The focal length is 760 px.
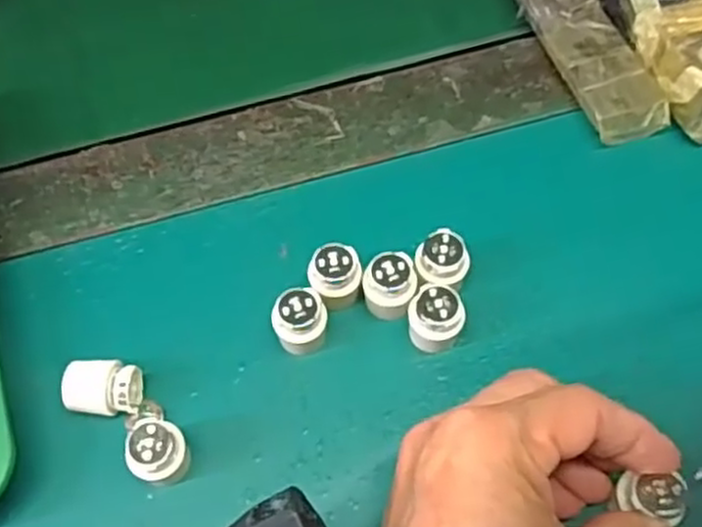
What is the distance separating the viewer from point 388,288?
0.978 feet

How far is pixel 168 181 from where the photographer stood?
1.143 ft

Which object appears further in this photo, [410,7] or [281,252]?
[410,7]

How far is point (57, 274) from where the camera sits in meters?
0.326

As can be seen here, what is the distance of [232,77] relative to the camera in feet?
1.329

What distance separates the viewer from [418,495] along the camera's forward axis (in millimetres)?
220

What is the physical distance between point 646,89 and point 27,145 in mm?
299

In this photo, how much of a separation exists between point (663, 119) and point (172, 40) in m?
0.256

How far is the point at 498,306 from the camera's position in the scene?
32.1cm

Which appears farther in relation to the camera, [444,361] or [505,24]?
[505,24]

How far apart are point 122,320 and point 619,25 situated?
275mm

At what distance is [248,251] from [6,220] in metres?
0.114

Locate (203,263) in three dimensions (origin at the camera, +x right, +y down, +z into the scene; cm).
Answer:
(-6.5, 0.0, 33.1)

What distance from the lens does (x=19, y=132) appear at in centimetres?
37.6

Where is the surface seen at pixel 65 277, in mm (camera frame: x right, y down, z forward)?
(-125, 6, 325)

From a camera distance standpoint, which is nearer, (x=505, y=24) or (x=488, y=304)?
(x=488, y=304)

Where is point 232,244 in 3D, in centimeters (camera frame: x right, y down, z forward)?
(-5.3, -0.9, 33.5)

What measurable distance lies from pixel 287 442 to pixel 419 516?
88 millimetres

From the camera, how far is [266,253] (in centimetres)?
33.3

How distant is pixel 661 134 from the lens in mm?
358

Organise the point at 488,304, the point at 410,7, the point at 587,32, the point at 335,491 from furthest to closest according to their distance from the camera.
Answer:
the point at 410,7 > the point at 587,32 > the point at 488,304 > the point at 335,491

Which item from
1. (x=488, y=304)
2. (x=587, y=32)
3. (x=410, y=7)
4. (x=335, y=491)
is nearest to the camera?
(x=335, y=491)

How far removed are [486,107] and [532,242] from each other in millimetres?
74
